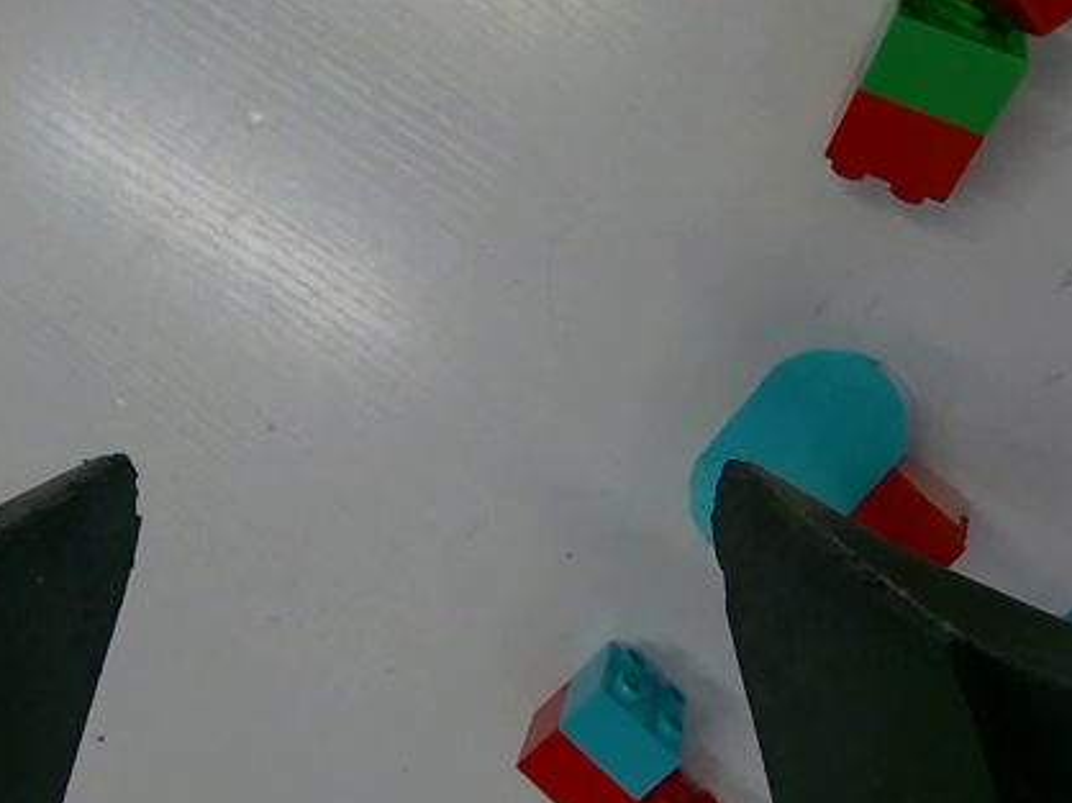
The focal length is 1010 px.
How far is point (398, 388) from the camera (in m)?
0.32
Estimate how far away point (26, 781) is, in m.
0.11
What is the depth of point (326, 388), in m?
0.33
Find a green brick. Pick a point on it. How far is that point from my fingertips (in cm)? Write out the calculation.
Where the fingertips would meet: at (420, 482), depth ≈ 14.9 cm
Green brick: at (952, 60), depth ≈ 23.0 cm
Forward = object depth − fingertip depth = 23.0 − 14.9 = 8.1 cm
Right of the fingertips ≈ 12.0 cm
Down from the fingertips ≈ -8.7 cm
Distance = √(forward² + right² + down²) = √(8.1² + 12.0² + (-8.7)²) = 16.9 cm
